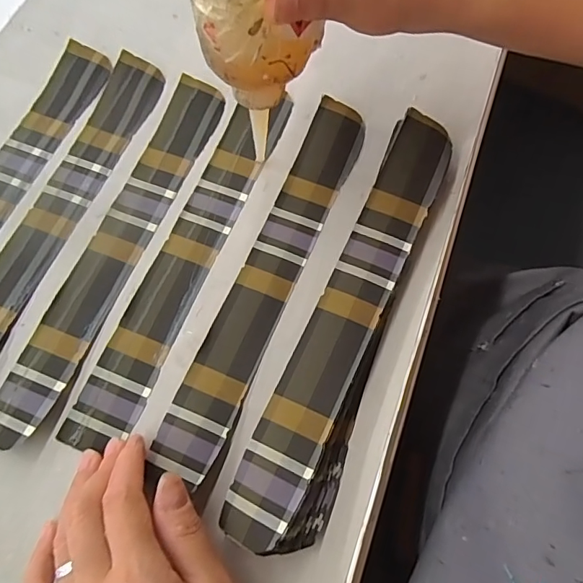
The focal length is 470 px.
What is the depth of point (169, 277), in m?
0.29
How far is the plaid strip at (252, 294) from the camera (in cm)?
28.5
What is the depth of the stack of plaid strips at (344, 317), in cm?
26.6
